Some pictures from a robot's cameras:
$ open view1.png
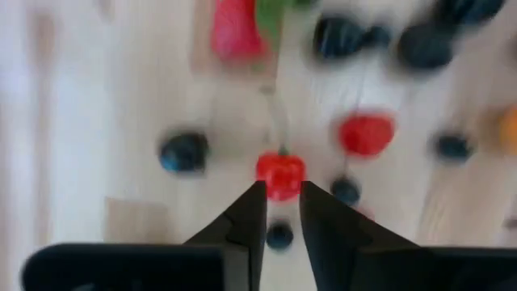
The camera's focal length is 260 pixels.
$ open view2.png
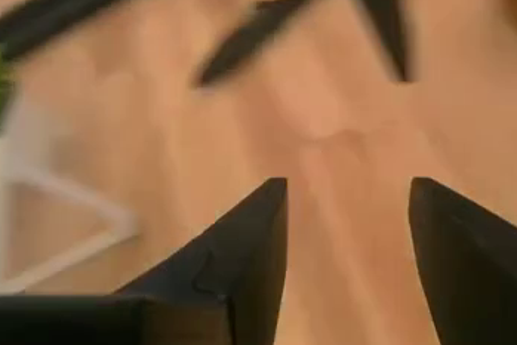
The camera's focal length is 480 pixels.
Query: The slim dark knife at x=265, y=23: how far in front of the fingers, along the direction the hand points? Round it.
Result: Approx. 0.33 m
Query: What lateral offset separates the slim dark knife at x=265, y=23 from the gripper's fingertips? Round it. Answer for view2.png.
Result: Left by 0.05 m
